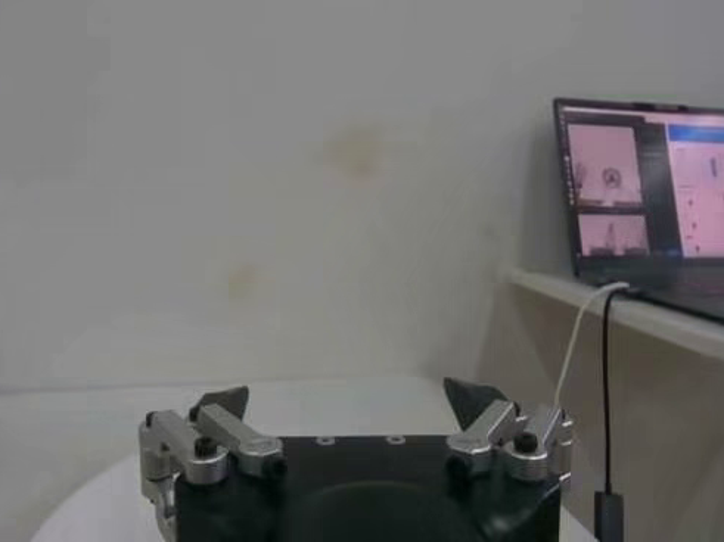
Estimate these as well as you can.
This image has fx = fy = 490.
The spot at pixel x=437, y=360 sits 74.3 cm from the camera.
The camera depth at the spot at pixel x=24, y=180 is 56.3 cm.
The Euclidean distance from the spot at pixel x=437, y=360 to the spot at pixel x=193, y=386 measures 35.6 cm.
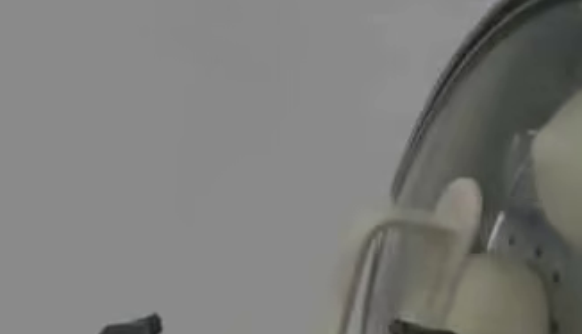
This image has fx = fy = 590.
The spot at pixel x=450, y=25 sits 55.9 cm from the camera.
The camera depth at the spot at pixel x=166, y=311 is 53.7 cm.
The Euclidean distance from the spot at pixel x=450, y=25 to the spot at pixel x=570, y=283 measures 32.3 cm.
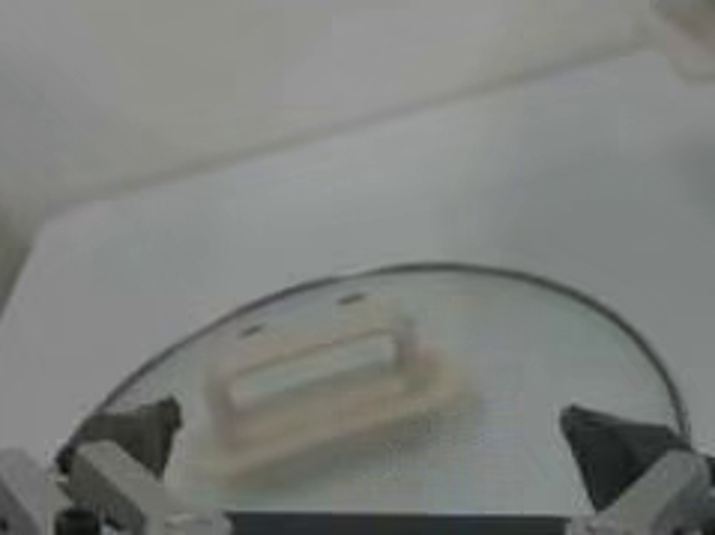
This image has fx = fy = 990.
The spot at pixel x=599, y=180 sits 57.0 cm from the camera.
The camera depth at the spot at pixel x=375, y=363 is 40.5 cm.
The Euclidean distance from the spot at pixel x=599, y=180 to the spot at pixel x=375, y=363 measures 22.9 cm.
